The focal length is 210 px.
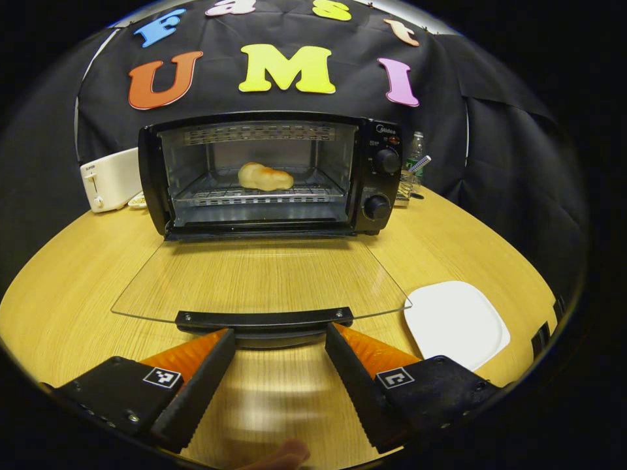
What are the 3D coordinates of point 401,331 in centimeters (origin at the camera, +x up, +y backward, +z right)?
(-10.1, -16.4, 8.6)

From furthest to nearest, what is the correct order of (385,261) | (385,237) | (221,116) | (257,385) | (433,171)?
1. (433,171)
2. (385,237)
3. (385,261)
4. (221,116)
5. (257,385)

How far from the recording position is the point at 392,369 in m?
0.079

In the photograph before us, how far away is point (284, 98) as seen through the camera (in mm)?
528

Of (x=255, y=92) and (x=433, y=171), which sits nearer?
(x=255, y=92)

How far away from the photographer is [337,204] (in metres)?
0.291

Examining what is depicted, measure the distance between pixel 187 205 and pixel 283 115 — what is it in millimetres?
186

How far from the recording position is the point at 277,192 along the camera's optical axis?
276 mm

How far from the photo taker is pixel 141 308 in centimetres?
14.4

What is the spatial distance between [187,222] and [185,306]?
5.41 inches

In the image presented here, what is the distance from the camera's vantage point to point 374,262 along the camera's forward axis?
0.832 feet

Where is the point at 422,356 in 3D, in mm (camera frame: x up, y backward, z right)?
(-117, -133, 100)

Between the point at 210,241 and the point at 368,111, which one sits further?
the point at 368,111

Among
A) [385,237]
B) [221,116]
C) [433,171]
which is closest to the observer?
[221,116]

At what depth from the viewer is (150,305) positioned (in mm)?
151

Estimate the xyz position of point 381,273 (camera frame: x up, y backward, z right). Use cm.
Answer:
(-5.1, -23.6, 8.2)

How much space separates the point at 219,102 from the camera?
0.481m

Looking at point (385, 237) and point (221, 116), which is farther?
point (385, 237)

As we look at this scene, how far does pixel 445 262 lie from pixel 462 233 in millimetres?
155

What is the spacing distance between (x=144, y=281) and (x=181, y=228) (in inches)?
3.81

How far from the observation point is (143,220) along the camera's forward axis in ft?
0.976

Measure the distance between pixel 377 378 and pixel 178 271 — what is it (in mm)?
232

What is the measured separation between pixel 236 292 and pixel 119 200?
421 millimetres
